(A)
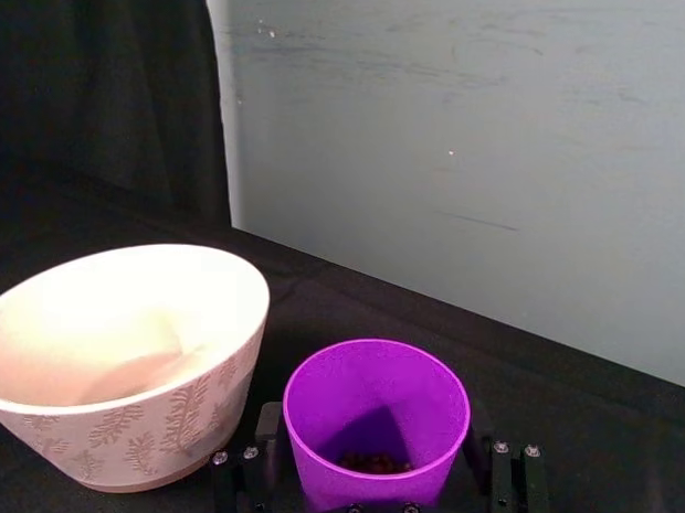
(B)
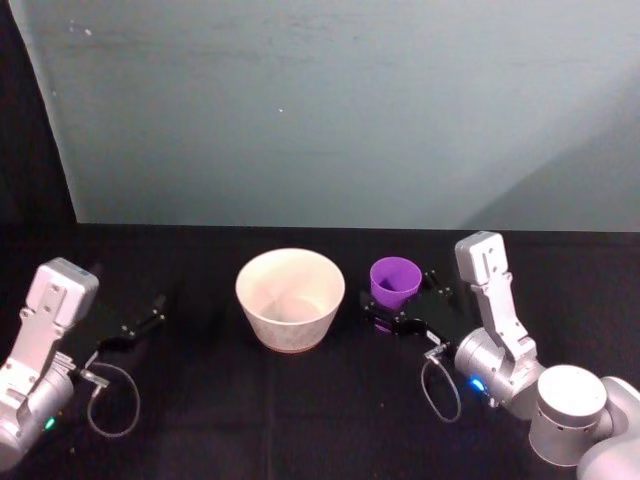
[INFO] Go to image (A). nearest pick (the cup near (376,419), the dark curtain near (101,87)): cup
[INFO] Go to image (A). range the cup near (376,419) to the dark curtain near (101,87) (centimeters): 76.7
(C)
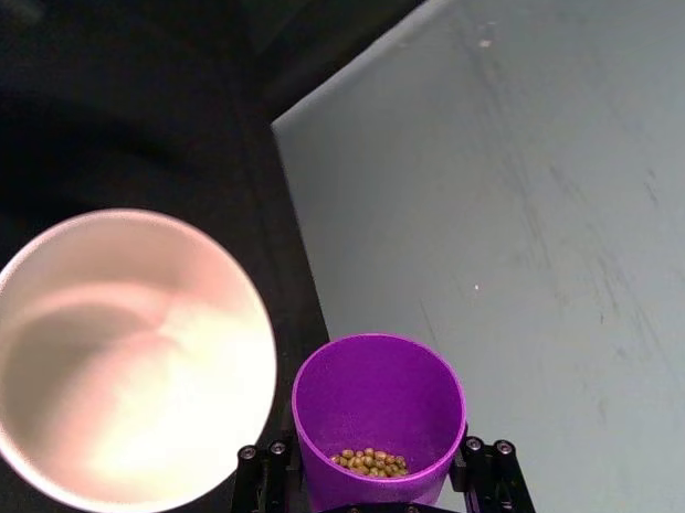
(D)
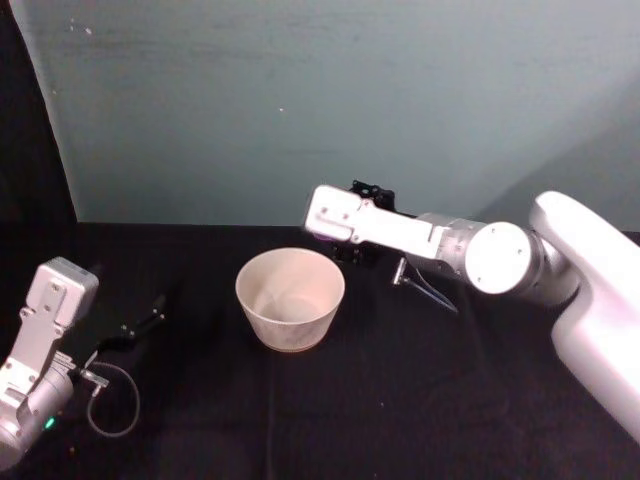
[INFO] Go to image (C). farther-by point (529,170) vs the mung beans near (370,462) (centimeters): 43.7
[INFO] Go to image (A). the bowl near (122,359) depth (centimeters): 26.1
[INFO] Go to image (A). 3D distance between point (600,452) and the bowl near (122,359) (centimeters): 28.1
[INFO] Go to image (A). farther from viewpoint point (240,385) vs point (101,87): point (101,87)
